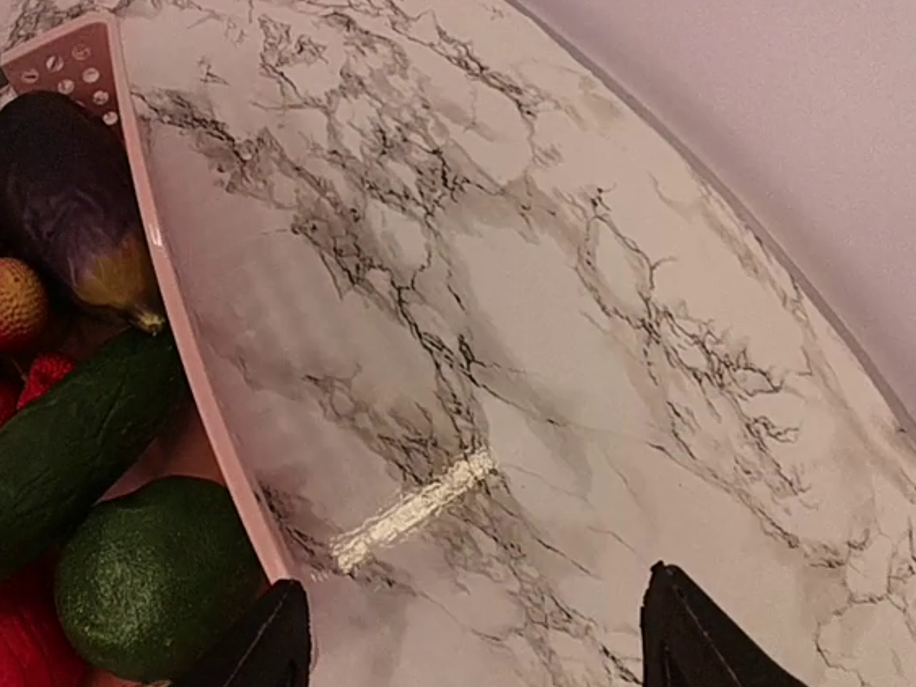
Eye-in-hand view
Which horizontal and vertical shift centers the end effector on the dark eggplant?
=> left: 0.167 m, up: 0.064 m
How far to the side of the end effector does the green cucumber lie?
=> left: 0.129 m
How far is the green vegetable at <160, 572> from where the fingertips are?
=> about 0.101 m
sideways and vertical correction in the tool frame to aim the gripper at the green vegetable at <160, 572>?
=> left: 0.090 m, down: 0.036 m
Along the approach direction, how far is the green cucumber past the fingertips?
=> about 0.035 m
